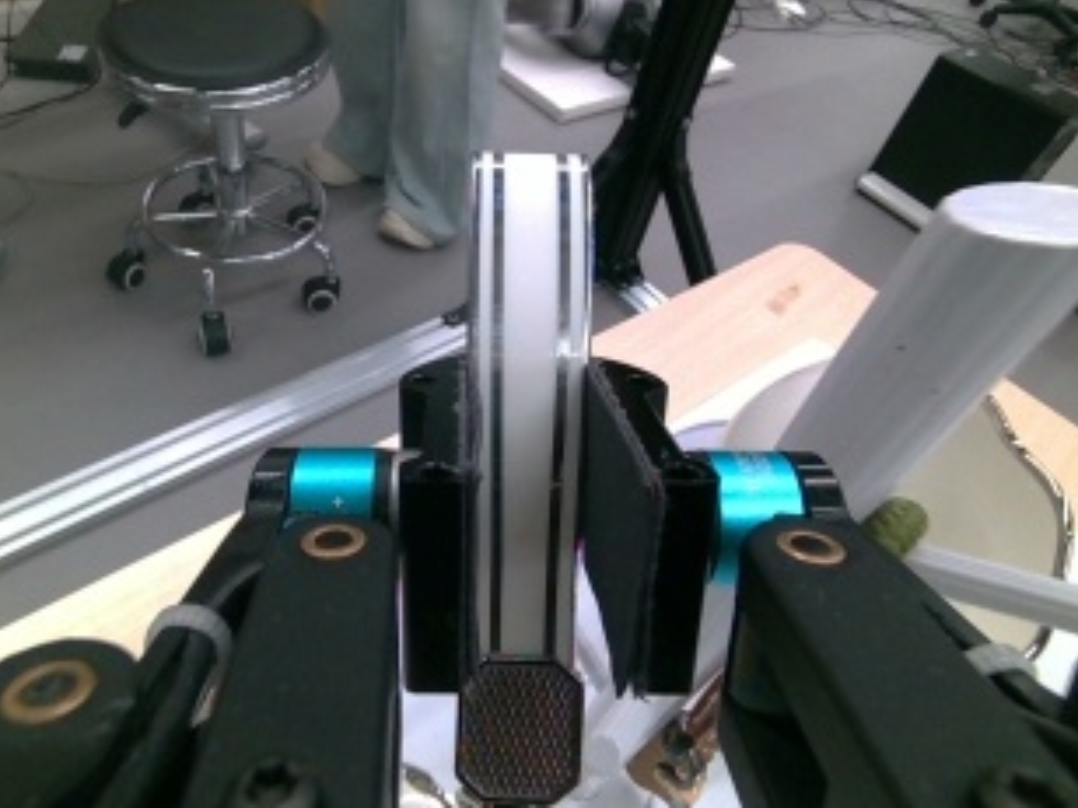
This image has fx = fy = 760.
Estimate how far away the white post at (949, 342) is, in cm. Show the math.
Actual size ≈ 1.9 cm
Opposite edges: (887, 283), (993, 385)
Size in pixels = sqrt((993 - 887)^2 + (385 - 283)^2) = 147 px
Depth = focal length * actual size / size in pixels = 760 * 1.9 / 147 = 9.8 cm
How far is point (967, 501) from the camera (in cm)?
31.3
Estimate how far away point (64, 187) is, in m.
1.458
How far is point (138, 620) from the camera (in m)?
0.316
